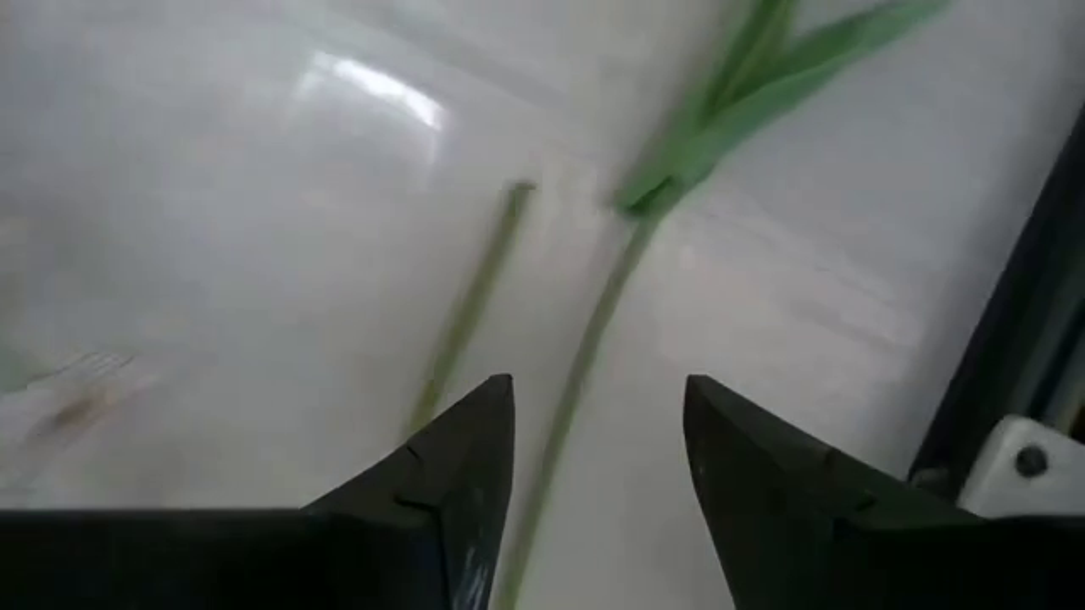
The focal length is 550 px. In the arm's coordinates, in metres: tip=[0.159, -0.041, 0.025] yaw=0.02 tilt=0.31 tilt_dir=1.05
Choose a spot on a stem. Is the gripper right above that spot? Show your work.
Stem: at (468, 310)
Going straight down, the gripper lands at: (571, 369)
Offset right in the image ≈ -0.026 m
Offset up in the image ≈ 0.016 m
Image right, in the arm's axes = (cos(yaw), sin(yaw)) = (cos(0.02), sin(0.02)) = (1.000, 0.020)
Image up, in the arm's axes = (-sin(yaw), cos(yaw)) = (-0.020, 1.000)
Move = offset right × image right + offset up × image up = -0.026 × (1.000, 0.020) + 0.016 × (-0.020, 1.000) = (-0.026, 0.015) m
New position = tip + move = (0.159, -0.041) + (-0.026, 0.015) = (0.133, -0.026) m
Distance to move = √((-0.026)² + 0.015²) = 0.030 m
Lined up (within 0.02 m)? 0.030 ≥ 0.02, so no
